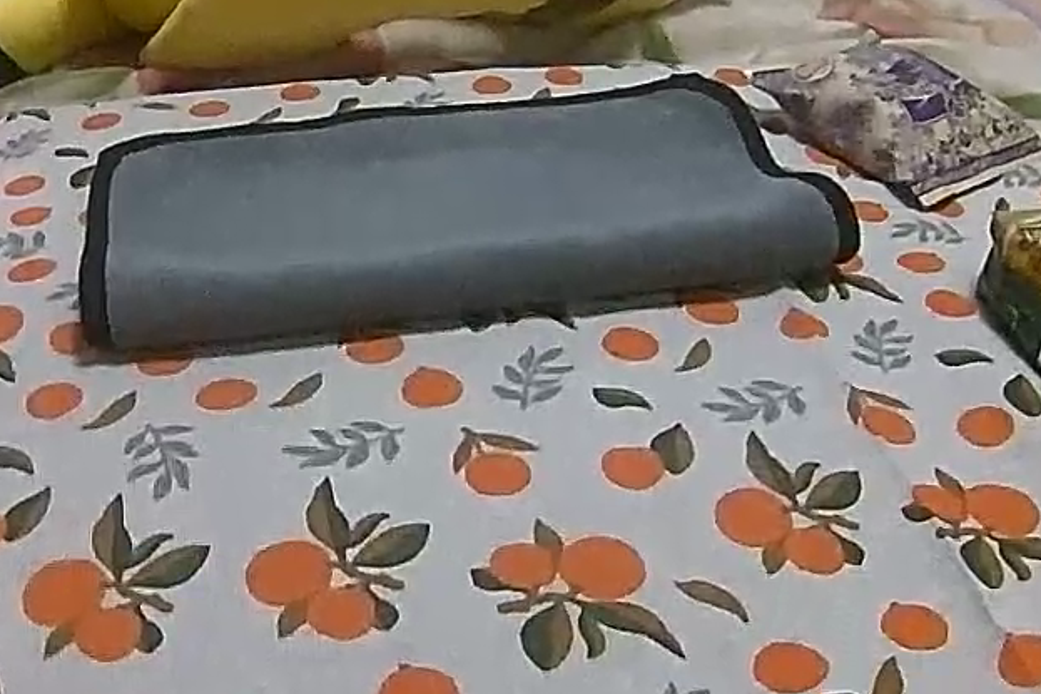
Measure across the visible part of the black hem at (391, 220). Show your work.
Real size ≈ 30.1 cm
Endpoints: (81, 255), (823, 172)
Size in the image = √((823 − 81)² + (255 − 172)²) = 747 px
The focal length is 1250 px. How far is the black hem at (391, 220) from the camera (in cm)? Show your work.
Depth = focal length × real size ÷ size in the image = 1250 × 30.1 ÷ 747 = 50.4 cm
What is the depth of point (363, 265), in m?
0.45
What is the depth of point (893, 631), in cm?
32.8
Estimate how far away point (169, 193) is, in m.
0.52
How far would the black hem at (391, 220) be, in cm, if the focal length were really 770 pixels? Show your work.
Depth = focal length × real size ÷ size in the image = 770 × 30.1 ÷ 747 = 31.0 cm
